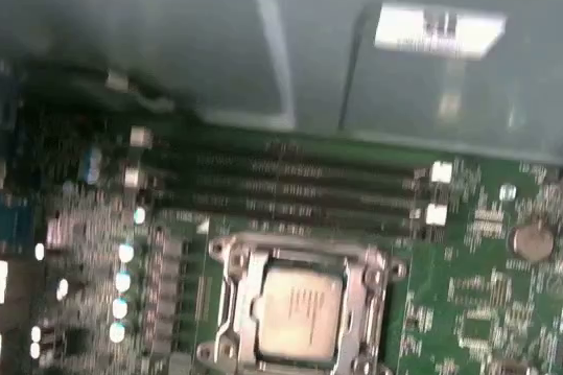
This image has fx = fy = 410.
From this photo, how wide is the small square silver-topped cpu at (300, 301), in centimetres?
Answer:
approximately 3.9 centimeters
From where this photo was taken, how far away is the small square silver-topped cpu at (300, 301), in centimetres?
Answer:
approximately 21.0 centimeters
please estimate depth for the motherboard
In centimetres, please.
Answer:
approximately 21.4 centimeters
